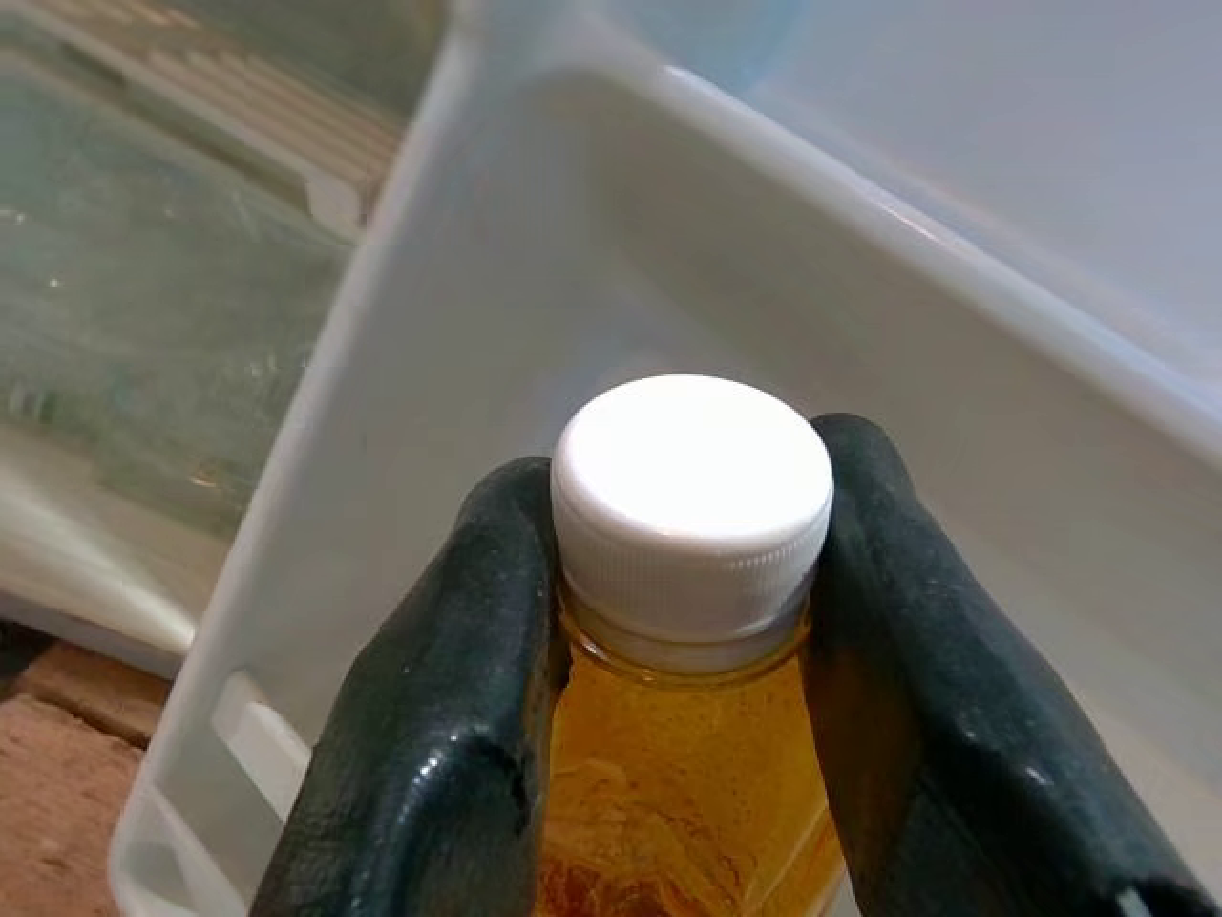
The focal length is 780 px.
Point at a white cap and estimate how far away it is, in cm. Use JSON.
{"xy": [690, 478], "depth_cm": 7.3}
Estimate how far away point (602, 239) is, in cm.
16.0
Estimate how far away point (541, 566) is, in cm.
7.1
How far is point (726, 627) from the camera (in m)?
0.07
